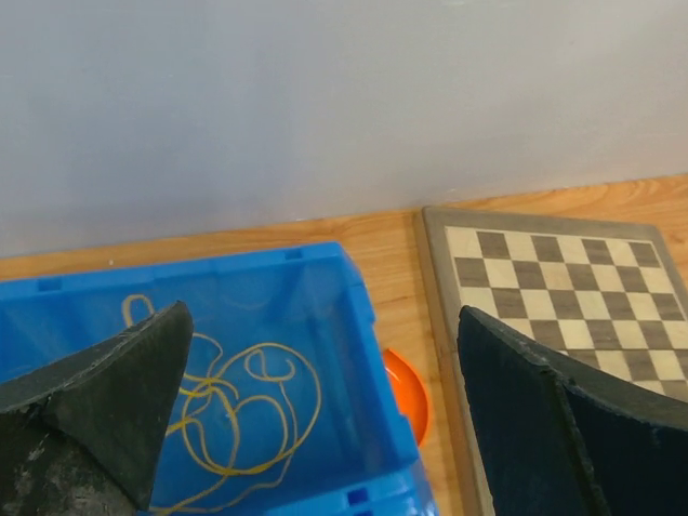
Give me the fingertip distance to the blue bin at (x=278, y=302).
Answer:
roughly 19.3 centimeters
